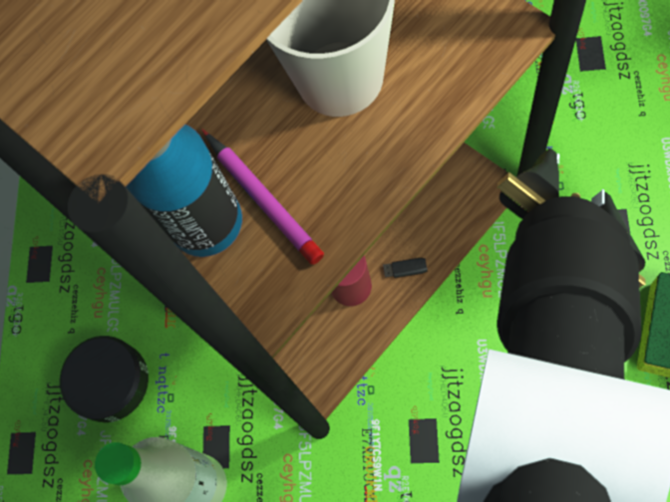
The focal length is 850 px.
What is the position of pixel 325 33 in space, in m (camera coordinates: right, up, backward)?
(-0.007, 0.160, -0.626)

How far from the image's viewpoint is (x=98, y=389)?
2.774 feet

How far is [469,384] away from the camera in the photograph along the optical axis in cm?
84.1

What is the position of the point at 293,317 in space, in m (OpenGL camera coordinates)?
(-0.028, -0.045, -0.575)

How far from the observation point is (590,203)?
449 millimetres

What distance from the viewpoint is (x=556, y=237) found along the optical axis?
42.0 cm

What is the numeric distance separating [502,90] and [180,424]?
0.471m

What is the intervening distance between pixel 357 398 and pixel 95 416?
0.855ft

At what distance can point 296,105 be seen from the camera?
62.8 centimetres

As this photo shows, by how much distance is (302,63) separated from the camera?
0.534 metres

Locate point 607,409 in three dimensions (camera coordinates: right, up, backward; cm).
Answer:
(10.5, -6.1, -33.3)

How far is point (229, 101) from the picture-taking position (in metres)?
0.635

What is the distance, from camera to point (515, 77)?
0.615 m

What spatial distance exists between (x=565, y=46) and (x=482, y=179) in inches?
11.14

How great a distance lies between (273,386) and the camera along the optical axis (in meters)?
0.577

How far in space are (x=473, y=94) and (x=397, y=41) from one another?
7.1cm

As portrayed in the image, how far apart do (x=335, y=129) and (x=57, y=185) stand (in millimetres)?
198
